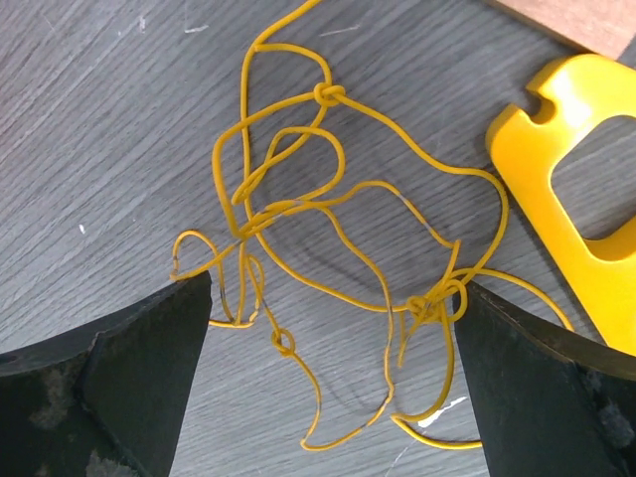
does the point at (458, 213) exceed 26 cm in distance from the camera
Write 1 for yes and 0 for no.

0

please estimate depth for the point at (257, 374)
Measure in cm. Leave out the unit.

19

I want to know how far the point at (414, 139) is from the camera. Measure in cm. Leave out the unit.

13

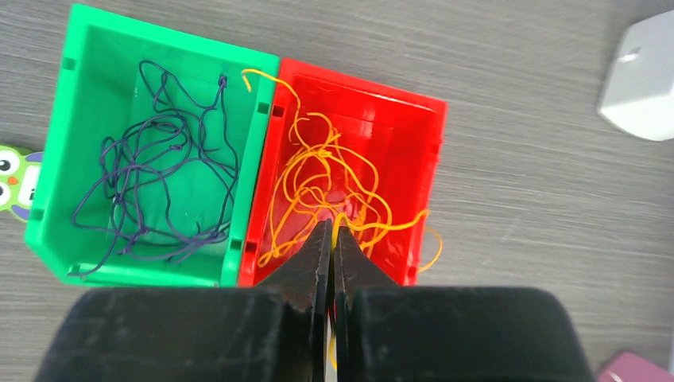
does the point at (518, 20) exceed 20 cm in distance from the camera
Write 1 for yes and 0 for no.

1

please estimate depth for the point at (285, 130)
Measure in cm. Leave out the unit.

23

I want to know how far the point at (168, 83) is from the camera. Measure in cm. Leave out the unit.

27

